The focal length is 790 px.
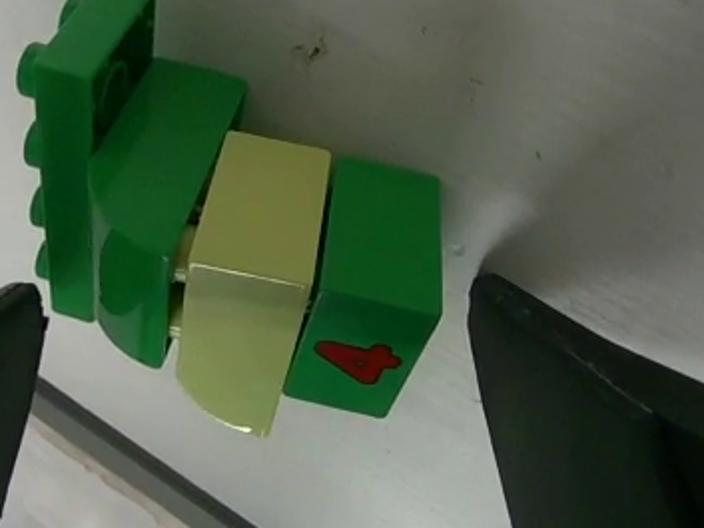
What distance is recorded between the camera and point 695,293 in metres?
0.13

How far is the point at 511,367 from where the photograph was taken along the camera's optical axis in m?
0.13

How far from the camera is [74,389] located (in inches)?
10.73

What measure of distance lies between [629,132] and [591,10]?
20 mm

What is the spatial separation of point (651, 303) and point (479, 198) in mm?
34

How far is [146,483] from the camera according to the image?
0.950 feet

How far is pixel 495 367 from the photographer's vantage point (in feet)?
0.45

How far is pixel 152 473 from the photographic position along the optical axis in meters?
0.29

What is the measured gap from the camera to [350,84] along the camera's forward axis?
0.452ft

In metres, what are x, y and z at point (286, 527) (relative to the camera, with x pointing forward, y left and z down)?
(0.259, 0.022, 0.084)

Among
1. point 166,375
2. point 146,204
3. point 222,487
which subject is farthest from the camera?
point 222,487

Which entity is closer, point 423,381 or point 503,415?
point 503,415

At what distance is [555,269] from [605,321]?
1.3 centimetres

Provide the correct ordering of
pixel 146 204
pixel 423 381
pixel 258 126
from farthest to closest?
pixel 423 381, pixel 258 126, pixel 146 204

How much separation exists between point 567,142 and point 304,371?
0.186ft

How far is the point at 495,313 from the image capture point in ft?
0.45

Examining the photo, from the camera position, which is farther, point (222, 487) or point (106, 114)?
point (222, 487)

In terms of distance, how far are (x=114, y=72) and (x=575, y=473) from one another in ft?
0.30

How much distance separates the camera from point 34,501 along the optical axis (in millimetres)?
359

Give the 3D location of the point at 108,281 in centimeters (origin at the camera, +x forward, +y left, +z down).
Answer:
(12.8, 4.0, 0.3)

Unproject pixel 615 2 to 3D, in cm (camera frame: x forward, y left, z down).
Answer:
(10.9, -3.6, -3.6)

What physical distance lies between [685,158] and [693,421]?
5.0 cm

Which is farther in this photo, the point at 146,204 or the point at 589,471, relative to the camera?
the point at 146,204
